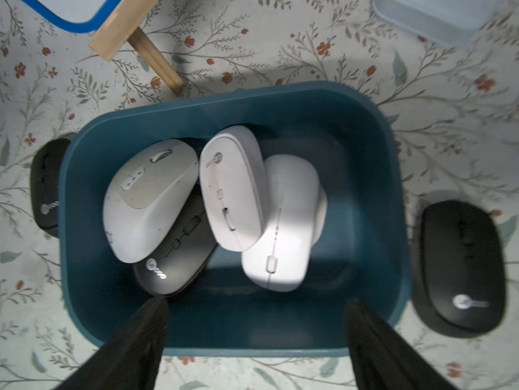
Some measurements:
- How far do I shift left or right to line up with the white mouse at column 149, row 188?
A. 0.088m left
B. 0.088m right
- A
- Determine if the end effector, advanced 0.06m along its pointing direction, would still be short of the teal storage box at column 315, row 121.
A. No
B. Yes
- B
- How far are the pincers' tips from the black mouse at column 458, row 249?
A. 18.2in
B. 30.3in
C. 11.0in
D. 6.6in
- D
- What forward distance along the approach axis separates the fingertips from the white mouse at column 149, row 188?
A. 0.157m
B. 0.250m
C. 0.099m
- C
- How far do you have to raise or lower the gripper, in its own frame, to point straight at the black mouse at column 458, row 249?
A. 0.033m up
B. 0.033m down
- B
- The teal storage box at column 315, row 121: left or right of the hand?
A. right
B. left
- A
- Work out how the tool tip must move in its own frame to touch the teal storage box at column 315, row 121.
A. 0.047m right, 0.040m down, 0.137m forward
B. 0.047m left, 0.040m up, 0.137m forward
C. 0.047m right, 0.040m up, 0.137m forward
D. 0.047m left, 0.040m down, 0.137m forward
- C
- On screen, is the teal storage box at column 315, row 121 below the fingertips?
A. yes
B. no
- B
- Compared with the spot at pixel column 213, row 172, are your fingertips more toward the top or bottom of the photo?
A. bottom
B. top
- A
